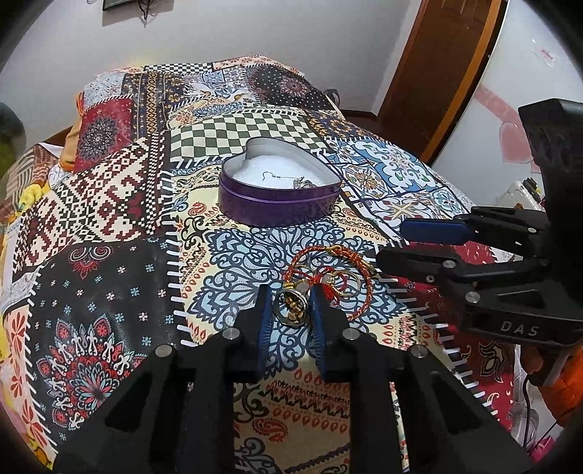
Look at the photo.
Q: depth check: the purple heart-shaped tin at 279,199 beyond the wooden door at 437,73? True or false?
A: false
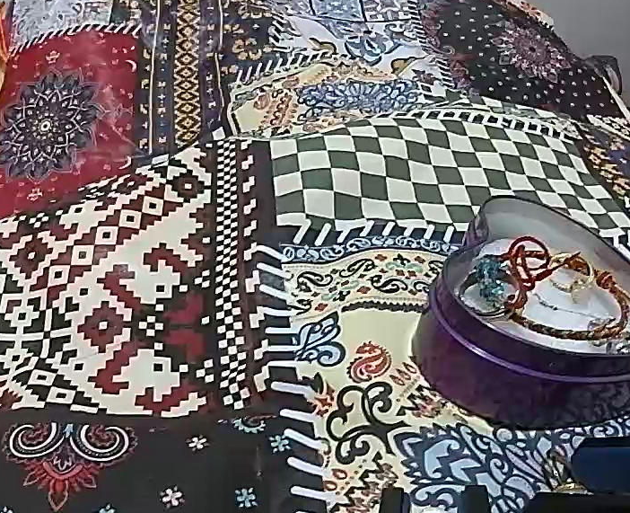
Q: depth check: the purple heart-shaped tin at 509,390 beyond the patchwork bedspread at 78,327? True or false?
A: false
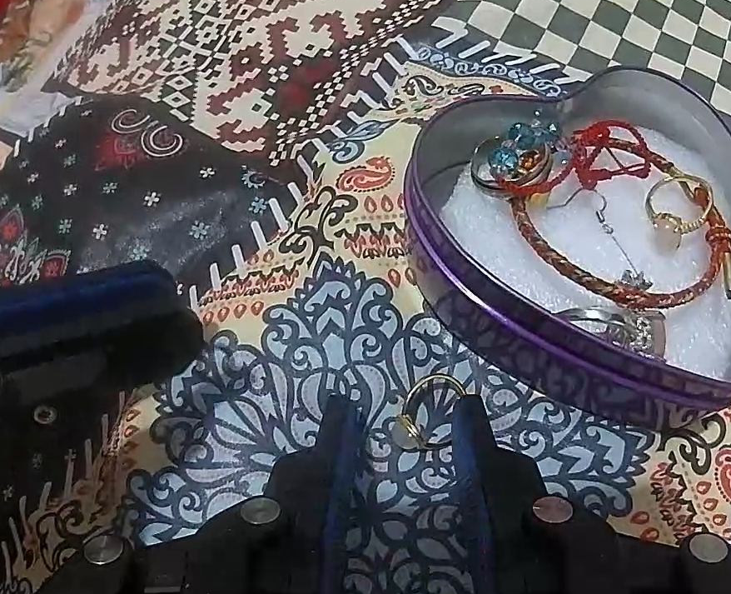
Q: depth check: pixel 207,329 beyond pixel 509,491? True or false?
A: true
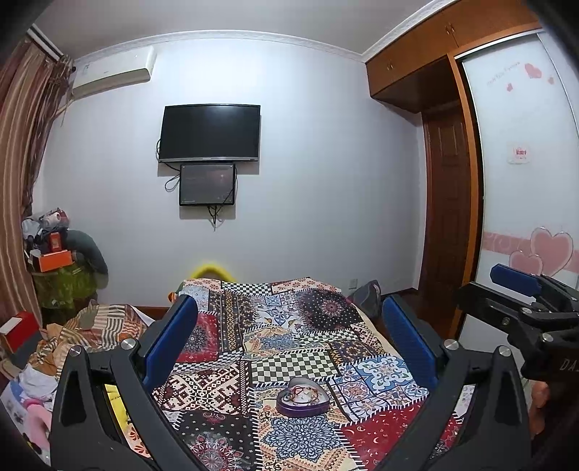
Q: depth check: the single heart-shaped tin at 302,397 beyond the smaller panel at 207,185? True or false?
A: false
